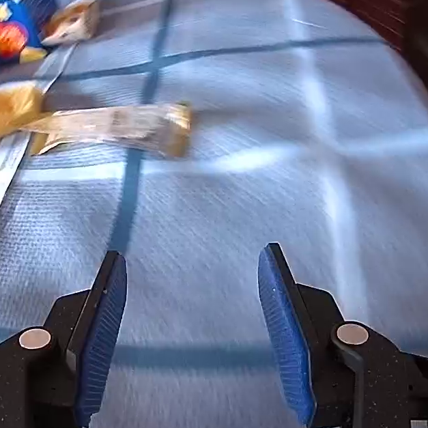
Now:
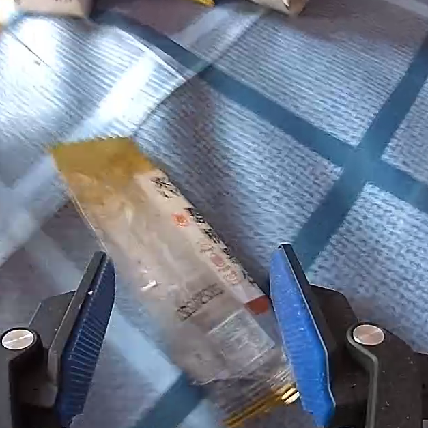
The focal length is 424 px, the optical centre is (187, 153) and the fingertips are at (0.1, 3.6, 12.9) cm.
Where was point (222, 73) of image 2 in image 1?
[69, 74]
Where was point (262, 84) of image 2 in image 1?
[92, 67]
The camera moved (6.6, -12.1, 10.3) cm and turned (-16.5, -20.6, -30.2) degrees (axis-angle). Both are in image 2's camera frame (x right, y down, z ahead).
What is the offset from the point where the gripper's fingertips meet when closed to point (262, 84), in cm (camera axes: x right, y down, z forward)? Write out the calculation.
Match in image 1: (92, 67)
Lens distortion: small
Corrected for the turn = (92, 67) rotated by (16.5, 20.6, 30.2) degrees = (337, -68)
Parallax in y = -68 - 84 = -152 px
Pixels from centre = -68 - 153 = -221 px
Depth = (focal length * move down - pixels from centre * move ahead) / parallax = (424 * (-12.1) - (-221) * 10.3) / (-152) = (-5130.4 - (-2276.3)) / (-152) = -2854.1 / (-152) = 18.8 cm
Right of the camera = (x - centre x) * depth / focal length = (262 - 187) * 18.8 / 424 = 3.3 cm
Down from the camera = (y - centre y) * depth / focal length = (84 - 153) * 18.8 / 424 = -3.1 cm
From the fingertips = (right, down, depth) - fingertips = (3.3, -3.1, 18.8) - (0.1, 3.6, 12.9) = (3.2, -6.7, 5.9) cm
If I closed now, would that point be between the fingertips? no
